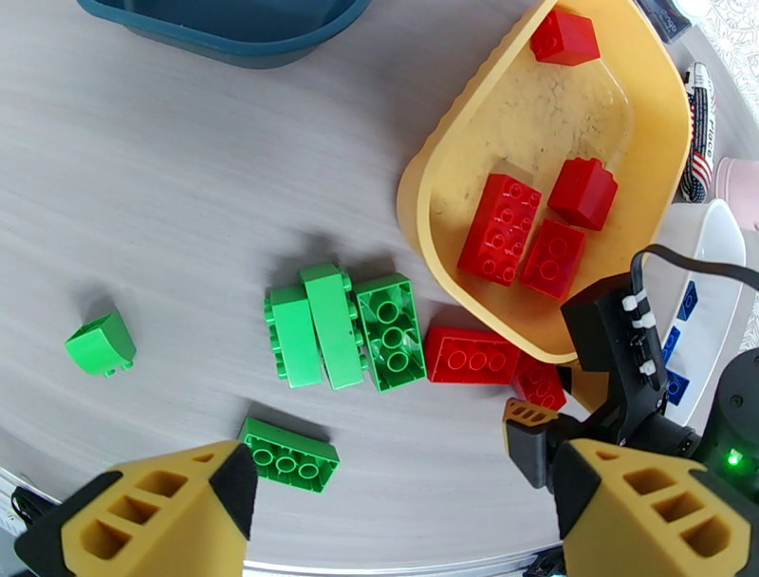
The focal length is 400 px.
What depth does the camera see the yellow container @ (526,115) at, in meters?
Approx. 0.247 meters.
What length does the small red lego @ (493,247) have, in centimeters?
Approx. 6.3 centimeters.
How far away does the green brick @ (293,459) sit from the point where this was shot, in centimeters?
Approx. 22.5 centimeters.
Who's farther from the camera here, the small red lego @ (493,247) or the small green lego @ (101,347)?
The small red lego.
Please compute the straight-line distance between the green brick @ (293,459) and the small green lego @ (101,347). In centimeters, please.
Approx. 13.4 centimeters.
